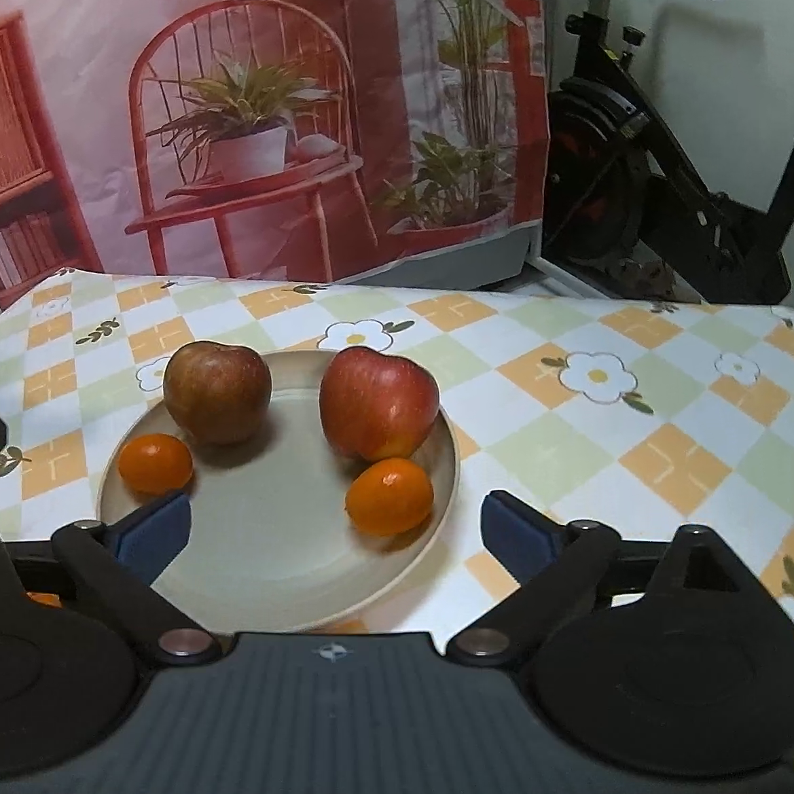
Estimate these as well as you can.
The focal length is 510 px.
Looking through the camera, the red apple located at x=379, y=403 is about 24.2 centimetres away.
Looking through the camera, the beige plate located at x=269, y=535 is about 24.9 centimetres away.
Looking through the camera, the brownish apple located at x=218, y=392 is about 27.1 centimetres away.
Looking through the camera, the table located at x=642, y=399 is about 28.5 centimetres away.
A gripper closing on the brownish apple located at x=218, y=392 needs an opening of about 6.3 centimetres.
